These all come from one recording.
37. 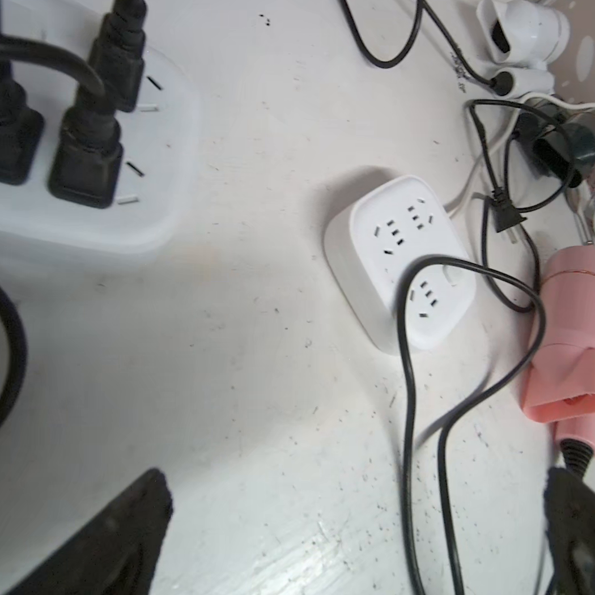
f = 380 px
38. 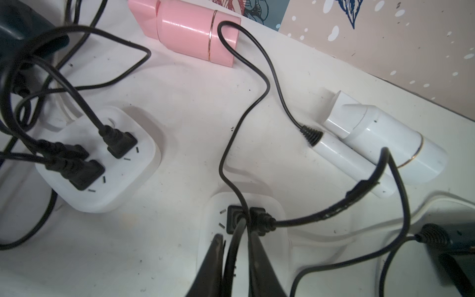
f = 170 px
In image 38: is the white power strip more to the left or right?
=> Left
